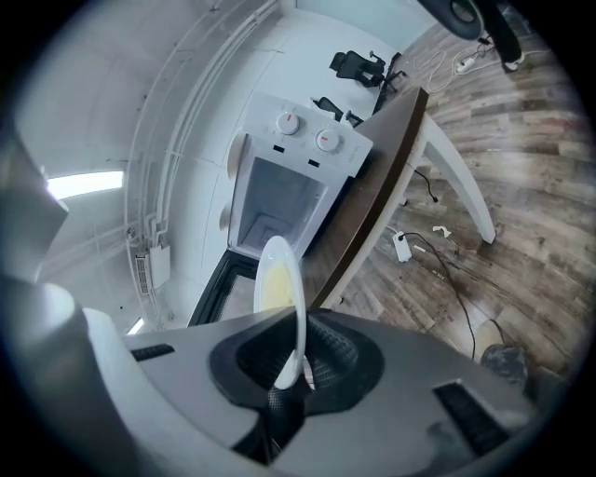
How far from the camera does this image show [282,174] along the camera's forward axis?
0.525 metres

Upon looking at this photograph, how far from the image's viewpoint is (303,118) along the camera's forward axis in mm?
198

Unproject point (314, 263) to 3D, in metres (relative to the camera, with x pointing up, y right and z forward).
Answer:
(-0.073, 0.039, 0.365)

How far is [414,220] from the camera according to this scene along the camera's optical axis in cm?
82.6

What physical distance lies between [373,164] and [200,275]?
3.556 metres

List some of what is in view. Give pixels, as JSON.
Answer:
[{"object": "plate", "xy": [280, 296]}]

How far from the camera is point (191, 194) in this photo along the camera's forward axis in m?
2.146

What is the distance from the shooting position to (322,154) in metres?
0.236

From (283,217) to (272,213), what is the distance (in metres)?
0.054

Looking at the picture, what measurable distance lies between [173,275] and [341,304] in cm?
374.6

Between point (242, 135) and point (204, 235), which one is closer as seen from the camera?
point (242, 135)

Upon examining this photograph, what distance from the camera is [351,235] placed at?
0.784ft

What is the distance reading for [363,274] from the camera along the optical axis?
117.7 cm

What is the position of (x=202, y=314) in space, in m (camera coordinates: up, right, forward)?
(-0.188, -0.230, 0.269)

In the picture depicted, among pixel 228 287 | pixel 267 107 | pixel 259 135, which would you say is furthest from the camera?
pixel 228 287

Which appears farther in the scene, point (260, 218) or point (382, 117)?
point (260, 218)

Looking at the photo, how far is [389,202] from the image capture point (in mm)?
209

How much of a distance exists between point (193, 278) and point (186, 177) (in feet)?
7.171
